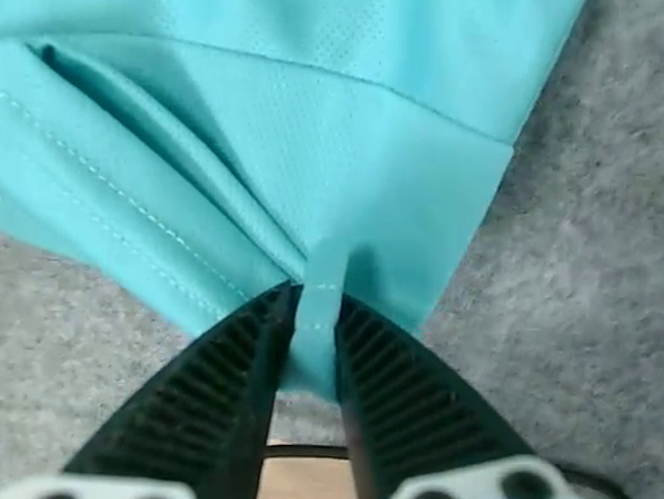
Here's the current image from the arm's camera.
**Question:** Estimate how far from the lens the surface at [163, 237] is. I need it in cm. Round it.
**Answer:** 14 centimeters

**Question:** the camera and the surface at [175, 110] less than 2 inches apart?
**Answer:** no

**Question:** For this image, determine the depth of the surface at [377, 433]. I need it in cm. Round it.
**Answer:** 9 centimeters

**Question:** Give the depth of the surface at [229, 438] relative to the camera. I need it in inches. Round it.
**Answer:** 3 inches

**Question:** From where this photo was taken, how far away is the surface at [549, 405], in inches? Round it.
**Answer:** 7 inches

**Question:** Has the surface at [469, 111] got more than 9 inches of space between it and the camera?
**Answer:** no

